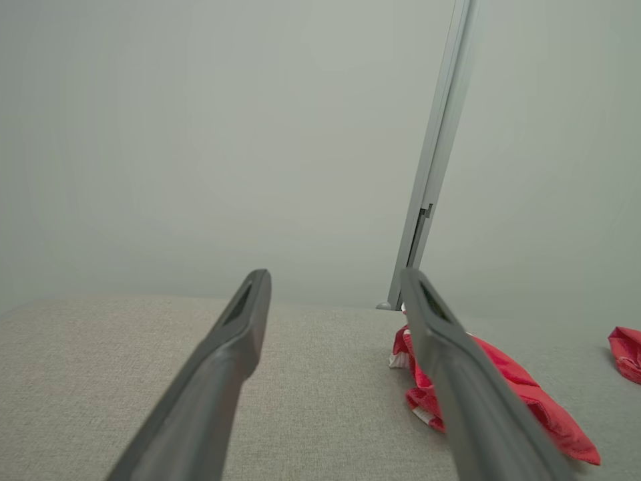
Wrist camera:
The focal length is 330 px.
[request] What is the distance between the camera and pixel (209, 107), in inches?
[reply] Its depth is about 25.9 inches.
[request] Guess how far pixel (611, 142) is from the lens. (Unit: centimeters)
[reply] It's 73.4 centimeters away.
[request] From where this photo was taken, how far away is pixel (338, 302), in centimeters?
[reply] Pixel (338, 302) sits about 80.9 centimeters away.
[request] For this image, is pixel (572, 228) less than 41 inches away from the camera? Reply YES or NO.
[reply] YES
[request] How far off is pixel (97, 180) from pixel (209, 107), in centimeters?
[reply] Roughly 26.9 centimeters.
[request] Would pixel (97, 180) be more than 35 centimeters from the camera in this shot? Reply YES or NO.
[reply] YES
